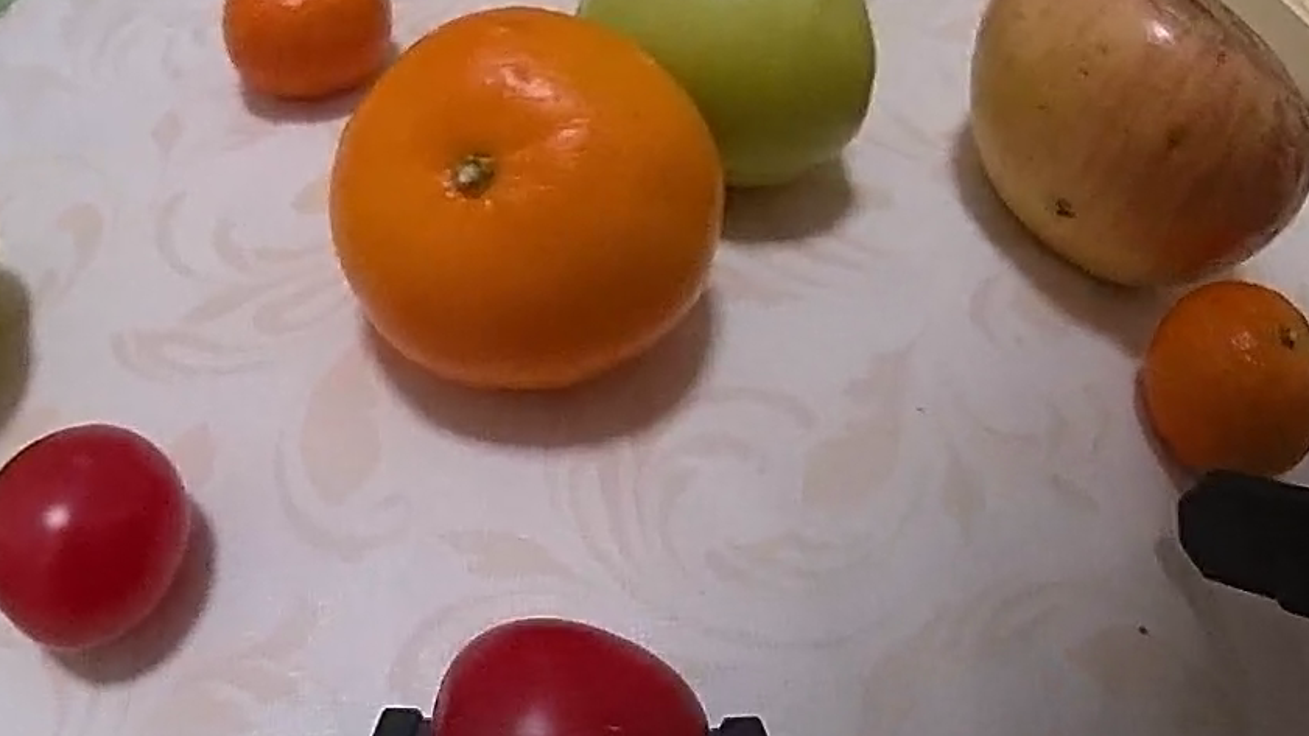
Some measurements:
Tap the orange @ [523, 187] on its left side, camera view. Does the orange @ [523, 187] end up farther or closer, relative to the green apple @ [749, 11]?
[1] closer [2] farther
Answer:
1
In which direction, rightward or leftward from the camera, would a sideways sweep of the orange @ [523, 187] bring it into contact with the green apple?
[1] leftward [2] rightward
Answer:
2
